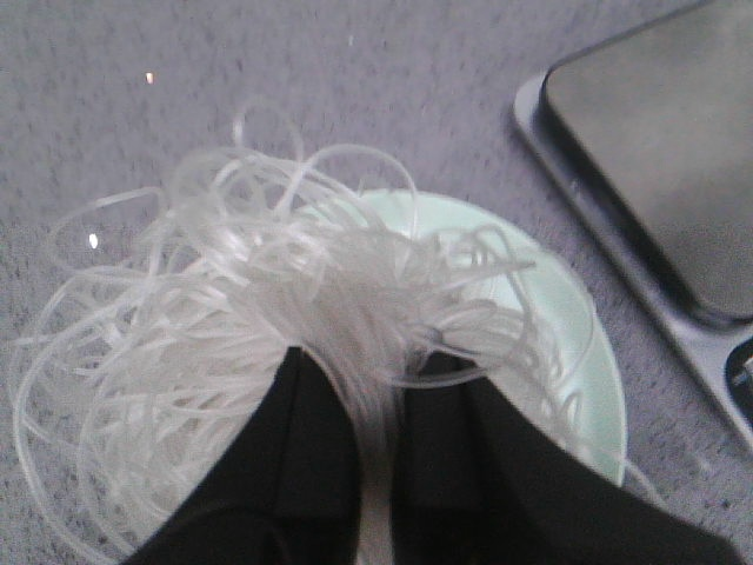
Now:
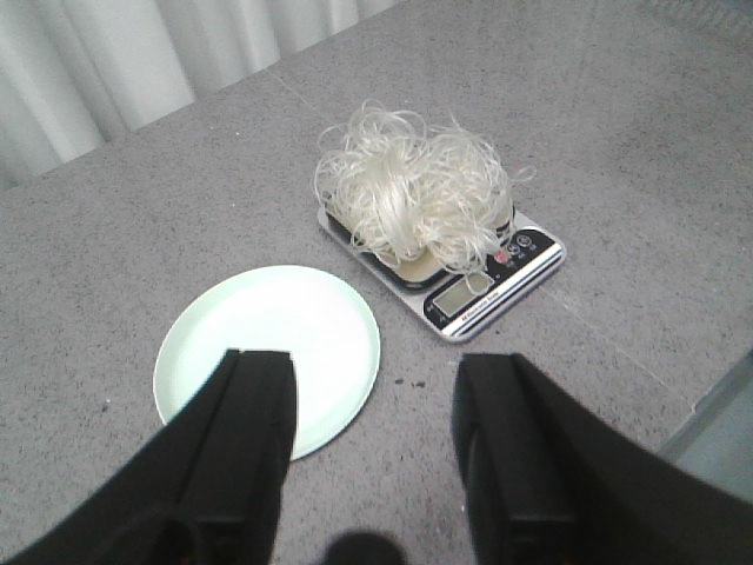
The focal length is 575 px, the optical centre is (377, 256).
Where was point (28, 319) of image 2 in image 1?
out of view
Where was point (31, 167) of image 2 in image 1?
out of view
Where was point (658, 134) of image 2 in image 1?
out of view
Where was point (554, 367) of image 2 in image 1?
out of view
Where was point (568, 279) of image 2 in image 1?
out of view
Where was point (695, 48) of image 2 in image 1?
out of view
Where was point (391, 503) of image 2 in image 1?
out of view
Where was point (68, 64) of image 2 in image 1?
out of view
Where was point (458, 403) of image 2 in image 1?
on the gripper
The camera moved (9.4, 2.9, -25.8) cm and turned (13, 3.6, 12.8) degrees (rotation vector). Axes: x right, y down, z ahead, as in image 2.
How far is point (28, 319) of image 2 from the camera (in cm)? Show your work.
Match in image 1: out of view, so can't triangulate
Estimated depth: about 54.2 cm
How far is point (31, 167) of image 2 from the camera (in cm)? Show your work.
Match in image 1: out of view, so can't triangulate
Estimated depth: about 69.0 cm
